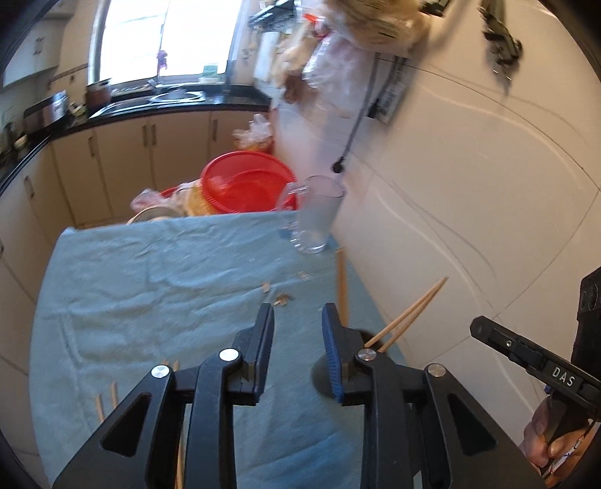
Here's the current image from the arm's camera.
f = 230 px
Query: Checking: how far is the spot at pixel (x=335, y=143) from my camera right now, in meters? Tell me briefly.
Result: In this image, the depth of the spot at pixel (x=335, y=143) is roughly 0.679 m.
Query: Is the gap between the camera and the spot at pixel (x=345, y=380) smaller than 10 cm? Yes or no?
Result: yes
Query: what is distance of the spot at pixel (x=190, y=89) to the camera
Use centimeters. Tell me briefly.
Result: The spot at pixel (x=190, y=89) is at a depth of 125.5 cm.
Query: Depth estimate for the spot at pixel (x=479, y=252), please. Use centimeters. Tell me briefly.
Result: The spot at pixel (x=479, y=252) is at a depth of 32.5 cm.
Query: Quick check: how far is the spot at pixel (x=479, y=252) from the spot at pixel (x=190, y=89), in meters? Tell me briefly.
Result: Straight-line distance, the spot at pixel (x=479, y=252) to the spot at pixel (x=190, y=89): 1.888 m.
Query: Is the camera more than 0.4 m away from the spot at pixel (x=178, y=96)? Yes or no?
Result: yes
